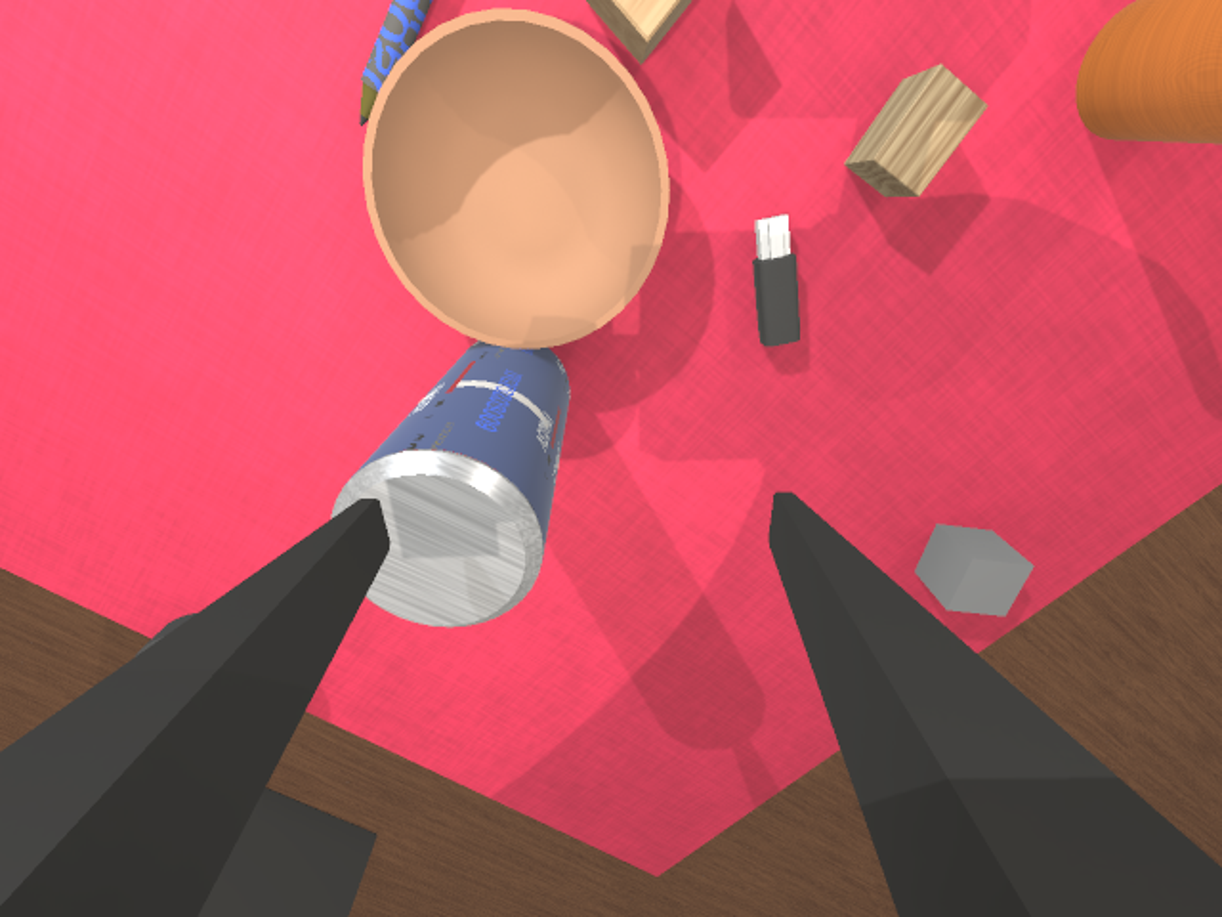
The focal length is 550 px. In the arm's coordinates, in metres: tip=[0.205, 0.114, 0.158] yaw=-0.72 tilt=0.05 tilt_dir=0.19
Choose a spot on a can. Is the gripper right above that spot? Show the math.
Can: at (468, 488)
Where the gripper would land: (590, 345)
Offset right in the picture ≈ -0.025 m
Offset up in the picture ≈ 0.000 m
Picture right, in the arm's axes = (cos(yaw), sin(yaw)) = (cos(-0.72), sin(-0.72)) = (0.752, -0.659)
Picture up, in the arm's axes = (-sin(yaw), cos(yaw)) = (0.659, 0.752)
Move = offset right × picture right + offset up × picture up = -0.025 × (0.752, -0.659) + 0.000 × (0.659, 0.752) = (-0.019, 0.016) m
New position = tip + move = (0.205, 0.114) + (-0.019, 0.016) = (0.186, 0.130) m
Distance to move = √((-0.019)² + 0.016²) = 0.025 m
Lined up (within 0.02 m)? 0.025 ≥ 0.02, so no
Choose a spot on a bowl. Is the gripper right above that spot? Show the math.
Bowl: at (516, 178)
Where the gripper would land: (590, 345)
Offset right in the picture ≈ -0.027 m
Offset up in the picture ≈ 0.068 m
Picture right, in the arm's axes = (cos(yaw), sin(yaw)) = (cos(-0.72), sin(-0.72)) = (0.752, -0.659)
Picture up, in the arm's axes = (-sin(yaw), cos(yaw)) = (0.659, 0.752)
Move = offset right × picture right + offset up × picture up = -0.027 × (0.752, -0.659) + 0.068 × (0.659, 0.752) = (0.025, 0.069) m
New position = tip + move = (0.205, 0.114) + (0.025, 0.069) = (0.230, 0.183) m
Distance to move = √(0.025² + 0.069²) = 0.073 m
Lined up (within 0.02 m)? 0.073 ≥ 0.02, so no
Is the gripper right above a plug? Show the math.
Plug: at (776, 283)
Where the gripper would land: (590, 345)
Offset right in the picture ≈ 0.078 m
Offset up in the picture ≈ 0.027 m
Picture right, in the arm's axes = (cos(yaw), sin(yaw)) = (cos(-0.72), sin(-0.72)) = (0.752, -0.659)
Picture up, in the arm's axes = (-sin(yaw), cos(yaw)) = (0.659, 0.752)
Move = offset right × picture right + offset up × picture up = 0.078 × (0.752, -0.659) + 0.027 × (0.659, 0.752) = (0.076, -0.031) m
New position = tip + move = (0.205, 0.114) + (0.076, -0.031) = (0.281, 0.083) m
Distance to move = √(0.076² + (-0.031)²) = 0.082 m
Lined up (within 0.02 m)? 0.082 ≥ 0.02, so no
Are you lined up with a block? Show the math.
Block: at (915, 132)
Where the gripper would land: (590, 345)
Offset right in the picture ≈ 0.117 m
Offset up in the picture ≈ 0.079 m
Picture right, in the arm's axes = (cos(yaw), sin(yaw)) = (cos(-0.72), sin(-0.72)) = (0.752, -0.659)
Picture up, in the arm's axes = (-sin(yaw), cos(yaw)) = (0.659, 0.752)
Move = offset right × picture right + offset up × picture up = 0.117 × (0.752, -0.659) + 0.079 × (0.659, 0.752) = (0.140, -0.018) m
New position = tip + move = (0.205, 0.114) + (0.140, -0.018) = (0.345, 0.096) m
Distance to move = √(0.140² + (-0.018)²) = 0.141 m
Lined up (within 0.02 m)? 0.141 ≥ 0.02, so no
